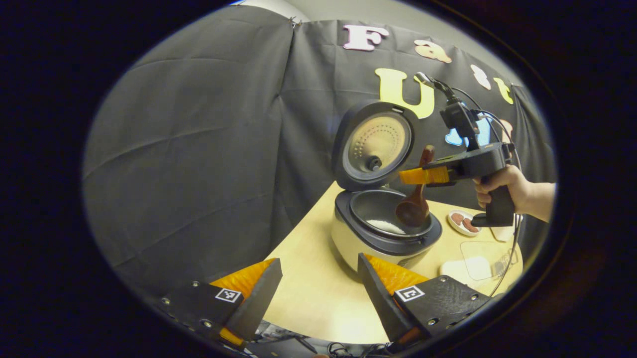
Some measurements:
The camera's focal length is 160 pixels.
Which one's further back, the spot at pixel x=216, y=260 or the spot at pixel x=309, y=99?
spot at pixel x=309, y=99
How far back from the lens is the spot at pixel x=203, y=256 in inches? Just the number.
21.1
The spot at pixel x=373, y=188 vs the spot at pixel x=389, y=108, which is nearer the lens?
spot at pixel x=389, y=108
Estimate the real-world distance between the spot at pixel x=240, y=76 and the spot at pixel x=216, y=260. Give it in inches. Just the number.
40.7
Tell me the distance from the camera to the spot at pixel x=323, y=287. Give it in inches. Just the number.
11.6
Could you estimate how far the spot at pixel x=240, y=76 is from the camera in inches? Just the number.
20.1
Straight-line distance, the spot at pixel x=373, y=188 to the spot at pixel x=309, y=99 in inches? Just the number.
26.4
